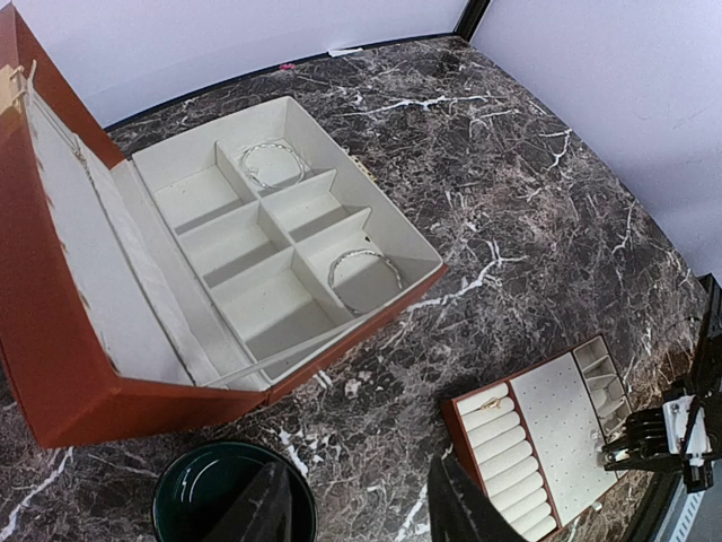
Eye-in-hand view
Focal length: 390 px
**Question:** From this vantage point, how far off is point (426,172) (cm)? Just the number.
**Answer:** 43.5

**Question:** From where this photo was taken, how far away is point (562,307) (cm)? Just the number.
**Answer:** 39.2

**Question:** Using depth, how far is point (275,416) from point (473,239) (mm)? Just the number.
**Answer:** 269

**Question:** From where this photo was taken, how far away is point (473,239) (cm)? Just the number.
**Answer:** 40.3

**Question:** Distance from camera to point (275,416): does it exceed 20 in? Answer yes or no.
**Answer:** No

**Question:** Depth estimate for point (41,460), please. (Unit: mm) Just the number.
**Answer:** 207

